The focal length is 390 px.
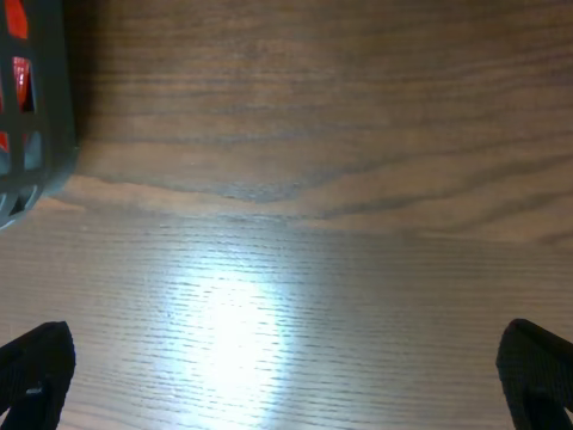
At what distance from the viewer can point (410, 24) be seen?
20.6 centimetres

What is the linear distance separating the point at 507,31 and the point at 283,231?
0.538 feet

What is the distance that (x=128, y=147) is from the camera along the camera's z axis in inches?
9.67

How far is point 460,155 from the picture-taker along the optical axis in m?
0.216

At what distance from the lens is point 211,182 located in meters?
0.242

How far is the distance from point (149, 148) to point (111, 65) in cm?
5.5

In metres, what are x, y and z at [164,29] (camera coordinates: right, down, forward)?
(-0.072, -0.109, 0.226)

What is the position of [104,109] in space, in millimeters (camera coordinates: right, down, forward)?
(-114, -66, 243)

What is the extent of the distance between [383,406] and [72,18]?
1.036 feet

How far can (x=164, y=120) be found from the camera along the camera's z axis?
0.238 metres

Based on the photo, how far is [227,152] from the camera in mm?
237

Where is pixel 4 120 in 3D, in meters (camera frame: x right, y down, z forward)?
(-0.134, -0.045, 0.183)

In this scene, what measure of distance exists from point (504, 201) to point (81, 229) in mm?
268

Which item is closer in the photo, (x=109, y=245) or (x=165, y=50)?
(x=165, y=50)

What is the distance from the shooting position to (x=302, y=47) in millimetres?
217

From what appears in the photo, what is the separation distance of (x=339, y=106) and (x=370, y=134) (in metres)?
0.024

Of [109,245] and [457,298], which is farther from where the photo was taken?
[109,245]

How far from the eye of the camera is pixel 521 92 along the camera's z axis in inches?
8.06

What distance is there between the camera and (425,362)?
24.6cm

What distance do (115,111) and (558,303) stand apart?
0.293 m

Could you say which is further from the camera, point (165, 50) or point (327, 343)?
point (327, 343)
